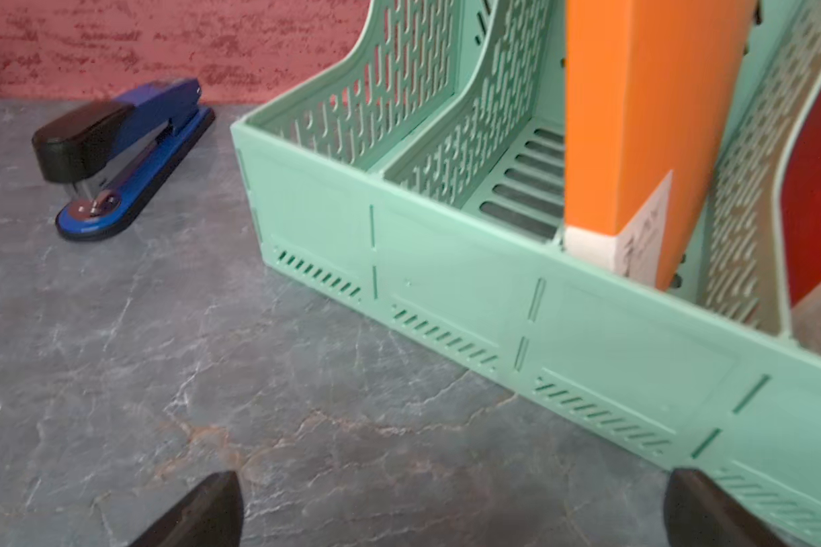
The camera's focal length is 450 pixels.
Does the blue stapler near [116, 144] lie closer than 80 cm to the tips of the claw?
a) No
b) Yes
b) Yes
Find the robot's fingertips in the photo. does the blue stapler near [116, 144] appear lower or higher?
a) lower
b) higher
b) higher
